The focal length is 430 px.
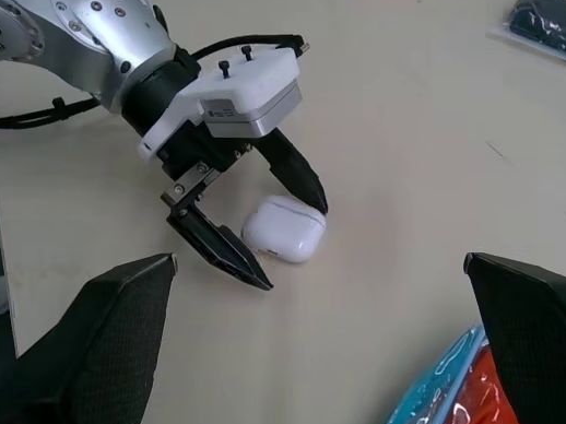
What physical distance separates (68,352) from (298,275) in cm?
23.0

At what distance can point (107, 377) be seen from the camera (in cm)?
6.5

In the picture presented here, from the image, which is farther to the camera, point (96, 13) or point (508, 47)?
point (508, 47)

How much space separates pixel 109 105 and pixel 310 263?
157 millimetres

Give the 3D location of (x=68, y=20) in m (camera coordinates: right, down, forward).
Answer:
(-0.108, -0.097, 0.222)

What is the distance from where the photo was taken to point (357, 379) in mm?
243

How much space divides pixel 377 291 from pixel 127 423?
0.23 meters

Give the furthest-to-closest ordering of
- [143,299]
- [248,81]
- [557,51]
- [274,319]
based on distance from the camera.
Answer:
[557,51] → [274,319] → [248,81] → [143,299]

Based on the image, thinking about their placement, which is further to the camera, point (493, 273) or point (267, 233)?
point (267, 233)

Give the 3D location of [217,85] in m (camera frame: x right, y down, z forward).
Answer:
(-0.031, -0.061, 0.211)

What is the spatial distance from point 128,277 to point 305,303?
0.20 m

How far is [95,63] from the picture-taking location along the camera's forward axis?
0.23 meters

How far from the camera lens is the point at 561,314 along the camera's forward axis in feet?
0.22

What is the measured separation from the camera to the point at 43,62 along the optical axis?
0.24 m

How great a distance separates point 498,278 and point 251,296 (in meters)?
0.20

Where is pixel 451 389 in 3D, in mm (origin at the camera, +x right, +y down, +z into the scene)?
(83, 87, 208)

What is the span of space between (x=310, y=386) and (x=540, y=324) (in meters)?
0.19

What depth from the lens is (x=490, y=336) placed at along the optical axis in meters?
0.09

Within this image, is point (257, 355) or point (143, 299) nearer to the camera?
point (143, 299)

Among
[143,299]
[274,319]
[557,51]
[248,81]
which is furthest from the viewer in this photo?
[557,51]

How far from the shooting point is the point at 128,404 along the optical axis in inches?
2.83

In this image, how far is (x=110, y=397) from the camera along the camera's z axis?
6.6cm

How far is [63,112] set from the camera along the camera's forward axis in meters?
0.34
